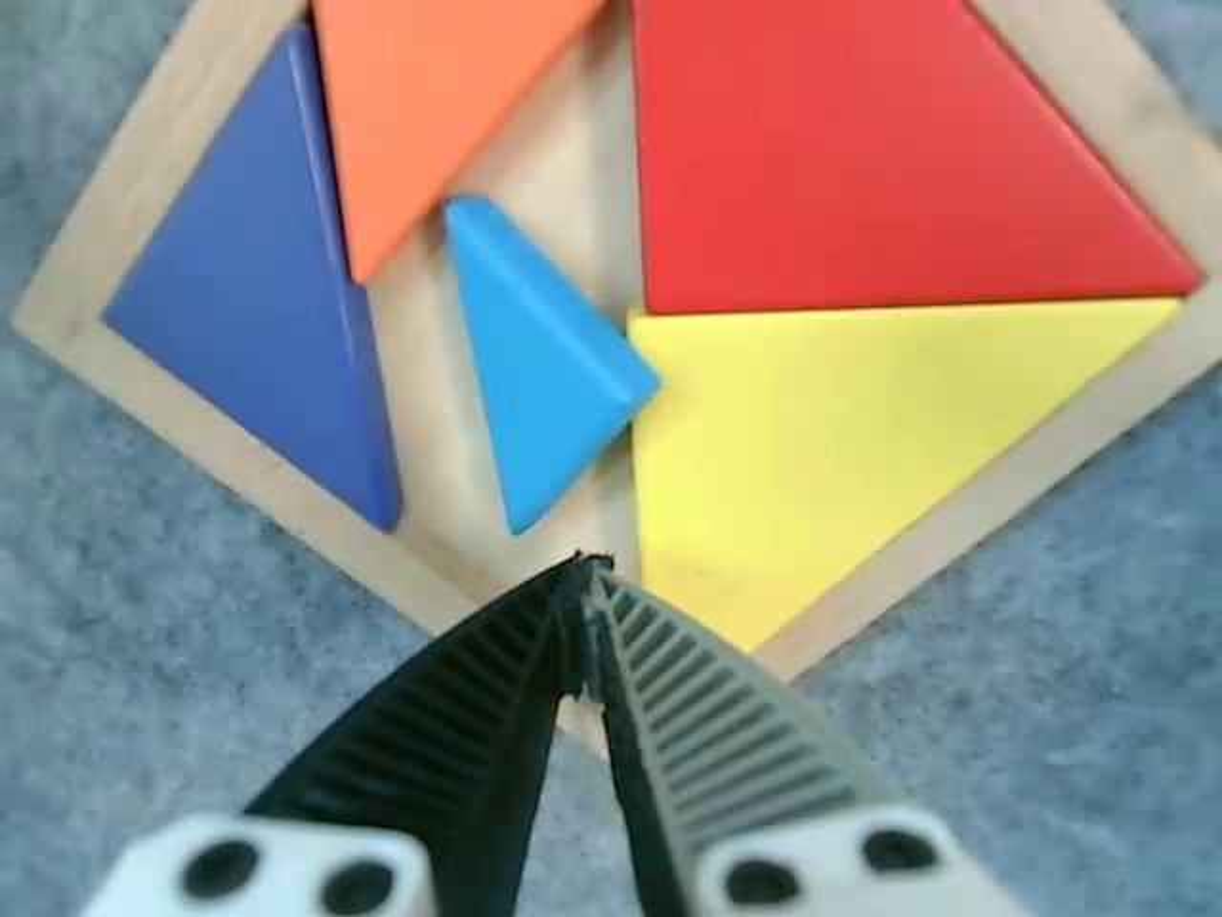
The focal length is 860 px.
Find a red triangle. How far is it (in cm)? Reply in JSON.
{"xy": [863, 151], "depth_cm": 10.2}
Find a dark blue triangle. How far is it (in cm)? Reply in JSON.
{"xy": [239, 297], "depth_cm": 11.4}
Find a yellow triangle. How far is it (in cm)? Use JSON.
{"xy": [799, 434], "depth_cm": 11.8}
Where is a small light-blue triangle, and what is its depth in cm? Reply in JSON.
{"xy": [566, 381], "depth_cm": 11.0}
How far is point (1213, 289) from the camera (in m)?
0.107
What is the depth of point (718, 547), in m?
0.126
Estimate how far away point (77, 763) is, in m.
0.165
